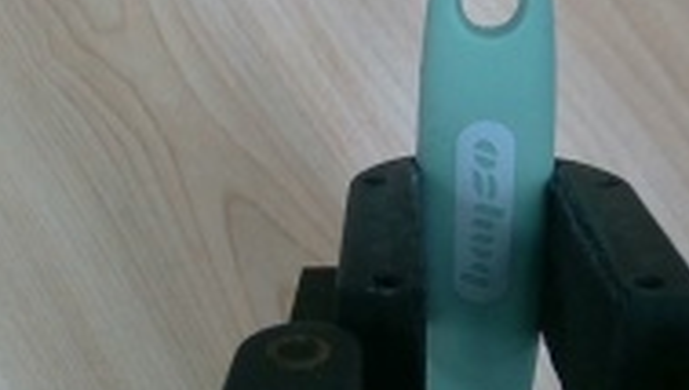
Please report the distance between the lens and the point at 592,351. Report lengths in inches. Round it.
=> 3 inches
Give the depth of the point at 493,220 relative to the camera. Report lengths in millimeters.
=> 97 millimeters
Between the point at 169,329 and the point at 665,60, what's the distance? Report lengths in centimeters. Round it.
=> 15 centimeters
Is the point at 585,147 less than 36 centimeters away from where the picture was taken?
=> Yes
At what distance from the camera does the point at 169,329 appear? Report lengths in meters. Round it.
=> 0.21 meters
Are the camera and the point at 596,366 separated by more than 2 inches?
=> Yes
